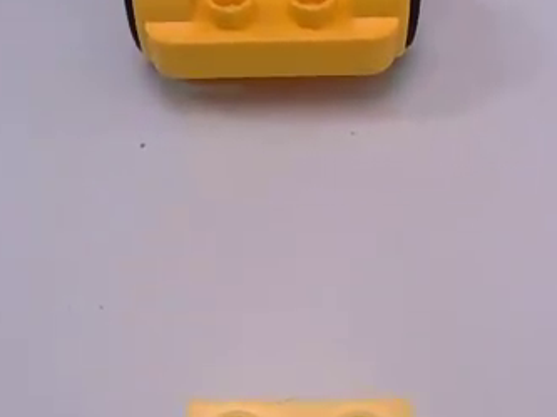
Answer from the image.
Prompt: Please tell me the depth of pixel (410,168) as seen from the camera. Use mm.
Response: ~138 millimetres

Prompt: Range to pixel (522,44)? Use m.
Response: ~0.159 metres

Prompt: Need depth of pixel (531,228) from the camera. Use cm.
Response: ~12.8 centimetres

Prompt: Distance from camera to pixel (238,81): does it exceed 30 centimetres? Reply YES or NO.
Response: NO

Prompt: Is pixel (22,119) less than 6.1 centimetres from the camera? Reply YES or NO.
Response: NO

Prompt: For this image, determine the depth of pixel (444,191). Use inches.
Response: ~5.3 inches

